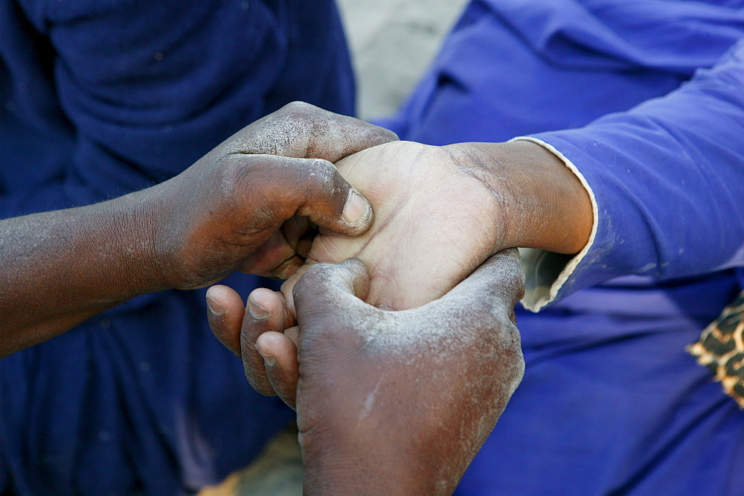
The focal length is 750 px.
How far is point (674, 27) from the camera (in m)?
0.574
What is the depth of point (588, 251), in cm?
39.2
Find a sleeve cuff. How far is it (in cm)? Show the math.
Location: (547, 261)
Edge pixels: (542, 307), (568, 159)
Span in pixels = sqrt((568 - 542)^2 + (307 - 159)^2) = 150 px
True span ≈ 8.5 cm
Depth = focal length * true span / span in pixels = 750 * 8.5 / 150 = 42.5 cm
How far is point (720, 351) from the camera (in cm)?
46.1
